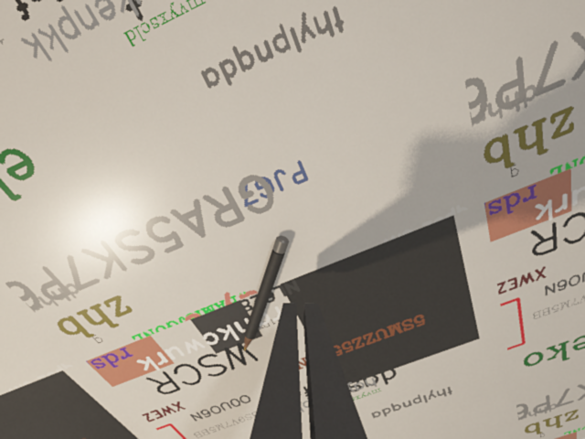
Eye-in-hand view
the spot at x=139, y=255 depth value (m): 0.173
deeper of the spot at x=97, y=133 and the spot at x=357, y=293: spot at x=357, y=293
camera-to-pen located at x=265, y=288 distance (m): 0.180
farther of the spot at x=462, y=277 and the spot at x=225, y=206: spot at x=462, y=277
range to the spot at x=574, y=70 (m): 0.149
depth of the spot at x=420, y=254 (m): 0.187
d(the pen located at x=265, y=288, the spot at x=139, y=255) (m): 0.075
